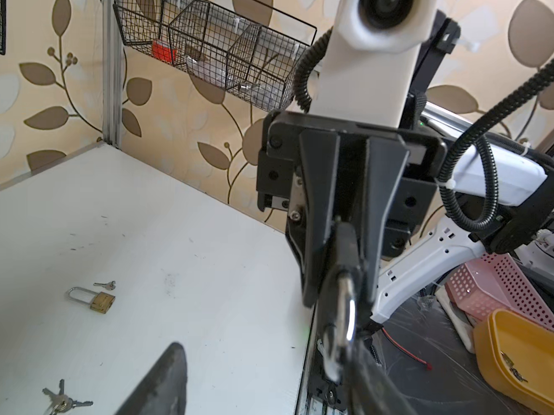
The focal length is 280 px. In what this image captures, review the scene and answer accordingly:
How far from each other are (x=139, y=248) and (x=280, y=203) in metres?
0.503

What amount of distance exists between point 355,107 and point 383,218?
0.069 meters

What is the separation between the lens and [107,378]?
40.9cm

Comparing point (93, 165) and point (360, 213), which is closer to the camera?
point (360, 213)

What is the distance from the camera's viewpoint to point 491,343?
2.091 feet

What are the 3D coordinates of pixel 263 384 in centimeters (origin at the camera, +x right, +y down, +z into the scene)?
(-2.3, 27.7, 48.2)

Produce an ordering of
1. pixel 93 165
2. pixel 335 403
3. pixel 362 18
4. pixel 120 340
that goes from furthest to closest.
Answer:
pixel 93 165 → pixel 335 403 → pixel 120 340 → pixel 362 18

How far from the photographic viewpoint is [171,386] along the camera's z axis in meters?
0.080

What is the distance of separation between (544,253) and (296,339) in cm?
114.4

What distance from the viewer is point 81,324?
44.7 centimetres

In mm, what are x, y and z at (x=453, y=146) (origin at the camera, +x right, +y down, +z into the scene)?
(119, -39, 193)

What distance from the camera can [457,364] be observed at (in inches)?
25.80

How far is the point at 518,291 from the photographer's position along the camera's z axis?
882 millimetres

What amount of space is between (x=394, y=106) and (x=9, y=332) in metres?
0.569

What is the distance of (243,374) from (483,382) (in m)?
0.542

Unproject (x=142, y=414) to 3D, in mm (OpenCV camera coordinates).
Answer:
(-31, 44, 65)

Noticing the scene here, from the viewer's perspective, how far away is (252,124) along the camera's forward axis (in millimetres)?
743

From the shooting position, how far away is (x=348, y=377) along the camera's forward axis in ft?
0.299

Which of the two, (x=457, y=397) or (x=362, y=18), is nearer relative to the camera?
(x=362, y=18)

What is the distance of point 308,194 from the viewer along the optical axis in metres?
0.125

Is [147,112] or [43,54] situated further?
[147,112]

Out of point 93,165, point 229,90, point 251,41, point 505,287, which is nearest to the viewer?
point 229,90

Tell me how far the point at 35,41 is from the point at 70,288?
0.475 metres
